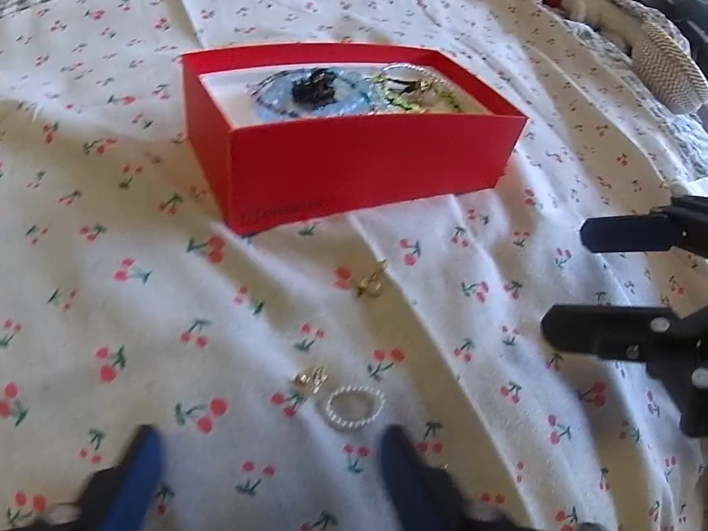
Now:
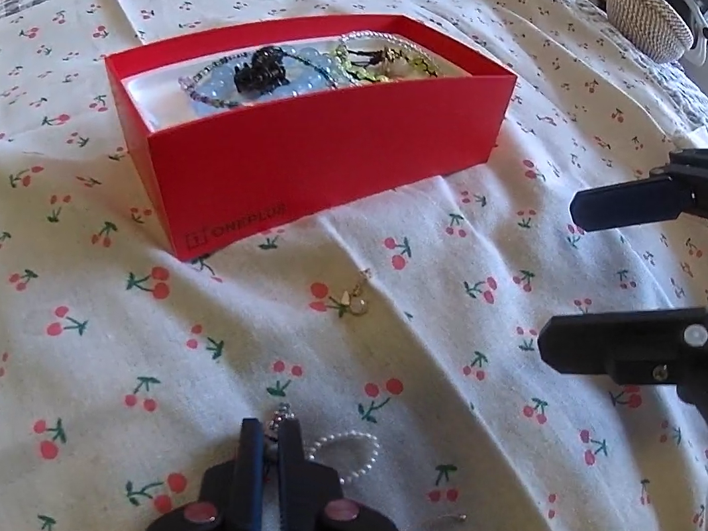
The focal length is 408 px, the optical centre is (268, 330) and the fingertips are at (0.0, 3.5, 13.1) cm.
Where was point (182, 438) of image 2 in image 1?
[226, 370]
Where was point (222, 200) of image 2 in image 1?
[276, 190]
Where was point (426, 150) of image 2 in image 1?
[443, 172]
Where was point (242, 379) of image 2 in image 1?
[276, 334]
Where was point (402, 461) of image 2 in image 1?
[399, 415]
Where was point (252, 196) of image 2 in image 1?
[299, 191]
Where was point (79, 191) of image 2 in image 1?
[148, 165]
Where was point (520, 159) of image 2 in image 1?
[523, 189]
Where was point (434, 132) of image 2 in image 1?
[452, 158]
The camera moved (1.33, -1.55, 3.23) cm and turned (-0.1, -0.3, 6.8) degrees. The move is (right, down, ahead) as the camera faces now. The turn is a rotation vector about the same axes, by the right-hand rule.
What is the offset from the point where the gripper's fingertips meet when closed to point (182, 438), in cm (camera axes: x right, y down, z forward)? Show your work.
Same point in image 1: (226, 370)
Lens distortion: small
Corrected for the turn = (226, 370) rotated by (0.1, 0.3, -6.8) degrees = (233, 374)
Shift in y = 374 - 438 = -64 px
Pixels from centre = 374 - 330 = 44 px
Depth = (focal length * move down - pixels from centre * move ahead) / shift = (408 * (-1.55) - 44 * 3.23) / (-64) = (-632.4 - 142.12) / (-64) = -774.52 / (-64) = 12.1 cm
Right of the camera = (x - centre x) * depth / focal length = (182 - 268) * 12.1 / 408 = -2.6 cm
Down from the camera = (y - centre y) * depth / focal length = (438 - 330) * 12.1 / 408 = 3.2 cm
Offset = (right, down, depth) - fingertips = (-2.6, 3.2, 12.1) - (0.0, 3.5, 13.1) = (-2.6, -0.3, -1.0) cm
Would closing now pinch that exact spot? maybe
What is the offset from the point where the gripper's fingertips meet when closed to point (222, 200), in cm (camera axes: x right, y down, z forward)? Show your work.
Same point in image 1: (276, 190)
Lens distortion: small
Corrected for the turn = (276, 190) rotated by (0.1, 0.3, -6.8) degrees = (261, 189)
Shift in x = 261 - 222 = 39 px
Pixels from centre = 261 - 268 = -7 px
Depth = (focal length * move right - pixels from centre * move ahead) / shift = (408 * 1.33 - (-7) * 3.23) / 39 = (542.64 - (-22.61)) / 39 = 565.25 / 39 = 14.5 cm
Right of the camera: about -1.7 cm
Down from the camera: about -4.8 cm
Offset = (right, down, depth) - fingertips = (-1.7, -4.8, 14.5) - (0.0, 3.5, 13.1) = (-1.7, -8.3, 1.4) cm
Would closing now pinch that exact spot? no
